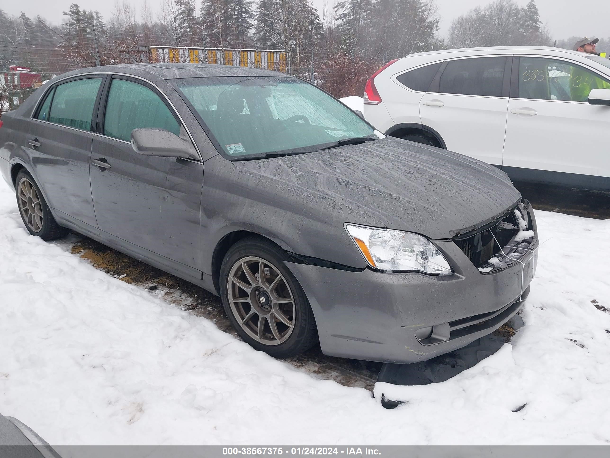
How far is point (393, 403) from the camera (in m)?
2.336
